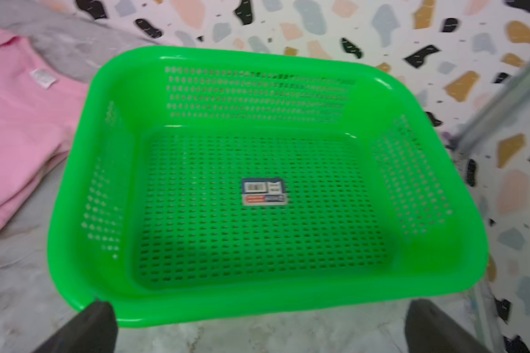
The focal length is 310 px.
Work out how long the basket is. Report lengths in centimeters. Round it.
Answer:
37
What depth does the camera see the basket at in centimeters? Round it.
Answer:
38
How wide is the basket from the gripper's point of view in centimeters? Round it.
Answer:
26
